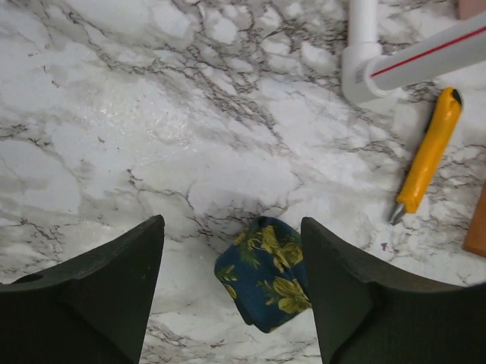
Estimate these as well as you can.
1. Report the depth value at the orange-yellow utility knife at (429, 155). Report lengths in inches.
Approx. 11.5 in
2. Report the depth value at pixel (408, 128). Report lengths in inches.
Approx. 12.1 in
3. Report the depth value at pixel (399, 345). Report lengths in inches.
Approx. 2.4 in
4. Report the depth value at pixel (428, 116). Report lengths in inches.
Approx. 12.2 in
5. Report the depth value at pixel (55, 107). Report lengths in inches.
Approx. 9.2 in
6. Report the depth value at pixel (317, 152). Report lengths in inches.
Approx. 11.3 in
